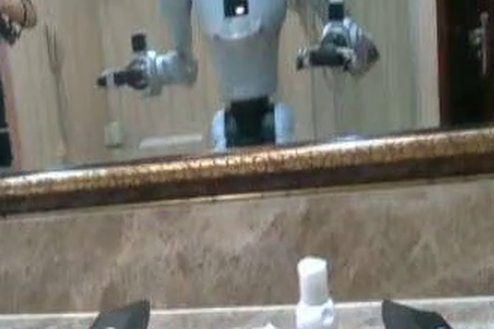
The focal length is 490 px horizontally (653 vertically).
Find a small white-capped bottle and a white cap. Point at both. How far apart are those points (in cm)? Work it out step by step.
Small white-capped bottle: at (316, 325), depth ≈ 45.7 cm
White cap: at (313, 269), depth ≈ 45.6 cm
Gap in the image plane ≈ 3.9 cm
Depth gap = 45.7 − 45.6 = 0.1 cm
Total distance = √(gap in the image plane² + depth gap²) = √(3.9² + 0.1²) = 3.9 cm
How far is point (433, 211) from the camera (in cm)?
65.2
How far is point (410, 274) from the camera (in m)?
0.670
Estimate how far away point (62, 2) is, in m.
2.740
